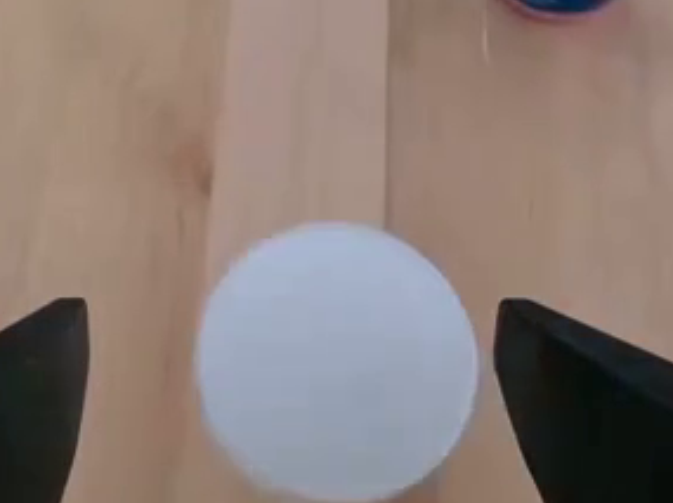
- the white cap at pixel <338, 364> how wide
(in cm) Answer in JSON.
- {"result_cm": 4.5}
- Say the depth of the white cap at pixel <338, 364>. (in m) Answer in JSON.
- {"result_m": 0.121}
